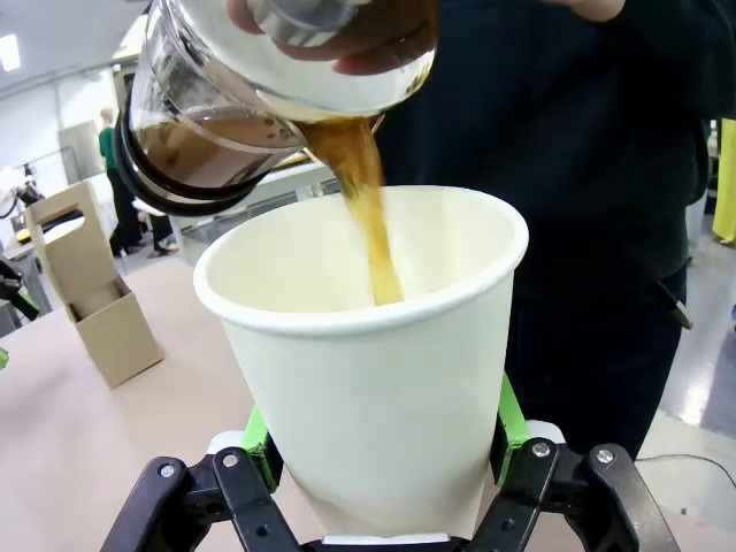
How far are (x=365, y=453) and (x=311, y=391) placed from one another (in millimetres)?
20

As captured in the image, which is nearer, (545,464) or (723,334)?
(545,464)

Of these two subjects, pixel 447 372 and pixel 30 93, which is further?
pixel 30 93

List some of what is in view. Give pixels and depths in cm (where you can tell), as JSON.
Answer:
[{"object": "low brown cardboard carrier", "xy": [109, 328], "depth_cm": 40.2}, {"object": "white paper cup", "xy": [368, 392], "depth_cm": 7.4}, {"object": "dark brown coffee-like drink", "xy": [366, 220]}]

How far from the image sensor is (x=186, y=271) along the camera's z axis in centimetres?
72.4

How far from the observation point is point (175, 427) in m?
0.349

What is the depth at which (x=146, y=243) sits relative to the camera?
13.551 ft

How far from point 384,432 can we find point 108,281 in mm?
520

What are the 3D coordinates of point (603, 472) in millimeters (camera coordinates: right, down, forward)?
(55, 43, 80)

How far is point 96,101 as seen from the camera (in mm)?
4410

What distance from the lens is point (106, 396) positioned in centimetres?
40.2

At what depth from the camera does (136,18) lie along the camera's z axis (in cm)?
340.5

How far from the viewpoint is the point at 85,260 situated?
0.442 meters

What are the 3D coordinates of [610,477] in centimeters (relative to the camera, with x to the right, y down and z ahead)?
(5.5, 4.4, 7.8)

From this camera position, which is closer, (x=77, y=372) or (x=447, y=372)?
(x=447, y=372)

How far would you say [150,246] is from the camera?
4.040 meters

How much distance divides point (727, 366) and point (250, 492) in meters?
2.096

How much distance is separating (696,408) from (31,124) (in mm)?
6646
